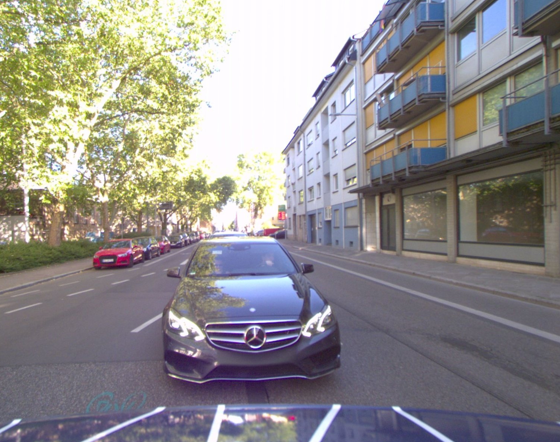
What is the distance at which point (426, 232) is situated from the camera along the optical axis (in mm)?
18286

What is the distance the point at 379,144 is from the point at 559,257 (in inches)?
446

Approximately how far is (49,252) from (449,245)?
716 inches

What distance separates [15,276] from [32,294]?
4.15 m

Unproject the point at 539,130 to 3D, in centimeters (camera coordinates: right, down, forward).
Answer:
(580, -204, 913)

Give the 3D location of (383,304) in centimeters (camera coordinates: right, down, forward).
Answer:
(226, 194, 829)

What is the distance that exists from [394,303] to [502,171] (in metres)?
6.77

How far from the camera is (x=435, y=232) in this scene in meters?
18.4

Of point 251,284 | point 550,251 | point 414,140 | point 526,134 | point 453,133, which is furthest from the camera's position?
point 414,140

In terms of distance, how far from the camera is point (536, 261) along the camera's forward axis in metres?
11.0

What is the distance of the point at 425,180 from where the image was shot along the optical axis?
1602 cm

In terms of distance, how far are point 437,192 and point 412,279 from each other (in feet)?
15.7

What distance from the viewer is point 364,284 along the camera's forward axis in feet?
35.8

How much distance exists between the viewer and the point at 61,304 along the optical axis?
774cm

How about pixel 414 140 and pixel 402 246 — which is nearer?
pixel 414 140

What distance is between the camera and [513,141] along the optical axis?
985 cm

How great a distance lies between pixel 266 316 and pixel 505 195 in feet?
63.0

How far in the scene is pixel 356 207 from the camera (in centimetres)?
2411

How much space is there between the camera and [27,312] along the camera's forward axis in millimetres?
6824

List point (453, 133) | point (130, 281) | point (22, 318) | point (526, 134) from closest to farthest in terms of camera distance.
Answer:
1. point (22, 318)
2. point (526, 134)
3. point (130, 281)
4. point (453, 133)

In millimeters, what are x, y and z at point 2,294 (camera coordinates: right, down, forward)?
(-8360, 2217, 8859)

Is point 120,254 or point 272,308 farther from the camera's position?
point 120,254

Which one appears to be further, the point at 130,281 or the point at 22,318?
the point at 130,281
